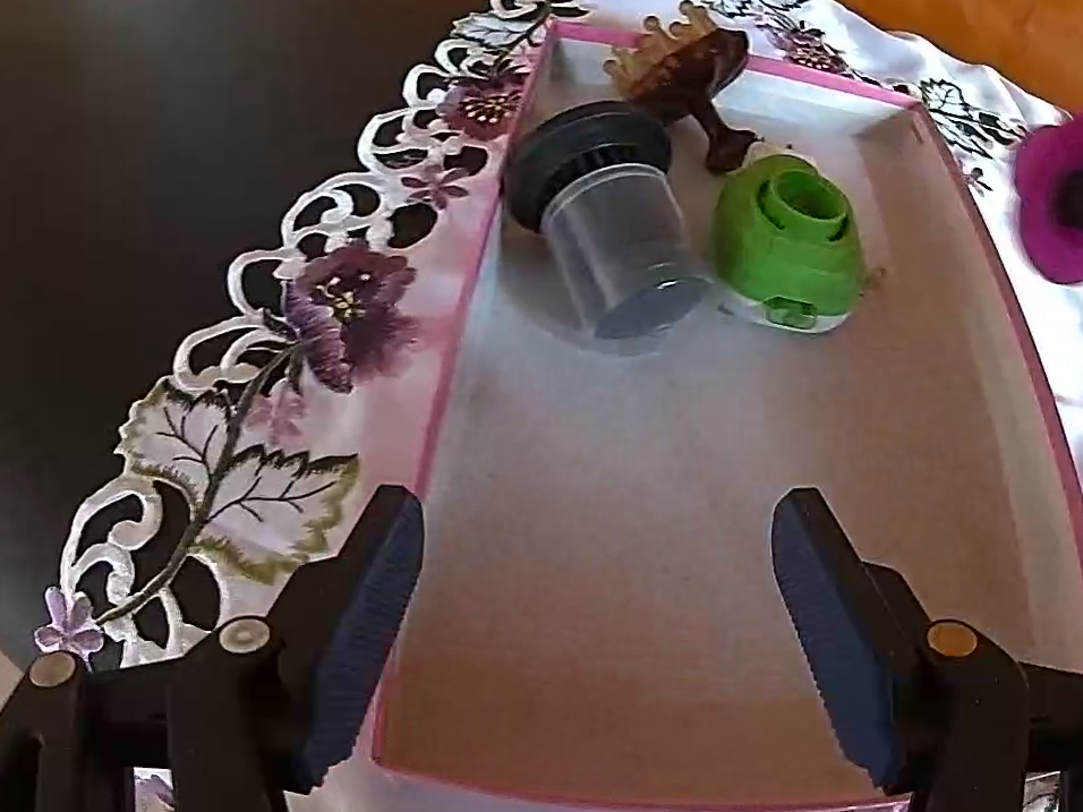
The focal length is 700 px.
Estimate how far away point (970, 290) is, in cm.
25.6
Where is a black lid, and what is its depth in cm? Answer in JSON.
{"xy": [603, 134], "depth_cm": 21.1}
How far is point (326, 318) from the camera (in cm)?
21.5
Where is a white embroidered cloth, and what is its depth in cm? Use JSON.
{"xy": [257, 430], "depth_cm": 18.5}
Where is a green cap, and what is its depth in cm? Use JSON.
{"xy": [785, 236], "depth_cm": 21.5}
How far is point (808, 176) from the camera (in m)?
0.230
